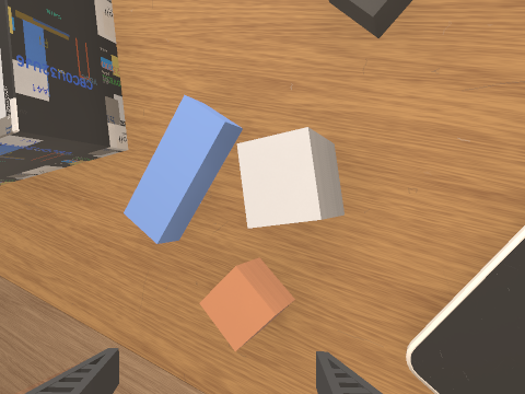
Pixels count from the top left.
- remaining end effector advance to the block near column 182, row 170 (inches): 3.3
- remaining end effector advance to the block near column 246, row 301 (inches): 2.1
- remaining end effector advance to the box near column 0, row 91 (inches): 2.5
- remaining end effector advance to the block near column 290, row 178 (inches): 1.0
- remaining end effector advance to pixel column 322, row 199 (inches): 1.1
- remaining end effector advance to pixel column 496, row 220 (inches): 1.5
